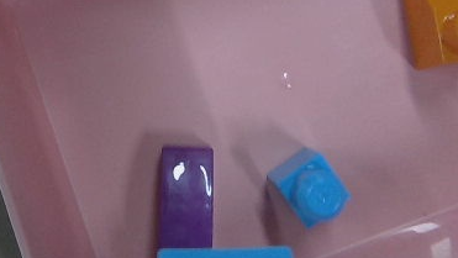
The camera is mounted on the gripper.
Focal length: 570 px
Query: Check whether the width of the tiny blue brick near 308,183 is under 5 cm.
Result: Yep.
Query: Can you tell how far the purple brick near 187,166 is from the camera?
Result: About 35.0 cm.
Query: What's the z-distance of the tiny blue brick near 308,183 from the camera?
Result: About 31.5 cm.
